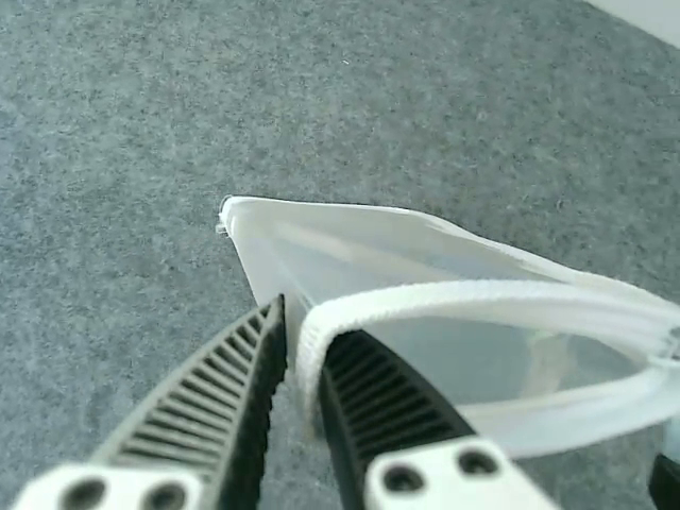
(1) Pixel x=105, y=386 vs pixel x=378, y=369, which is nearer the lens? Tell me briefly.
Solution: Pixel x=105, y=386 and pixel x=378, y=369 differ in depth, and the closer of them is pixel x=378, y=369.
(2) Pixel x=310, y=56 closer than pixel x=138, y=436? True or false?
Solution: False
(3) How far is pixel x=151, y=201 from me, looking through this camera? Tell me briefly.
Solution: The camera is separated from pixel x=151, y=201 by 29 cm.
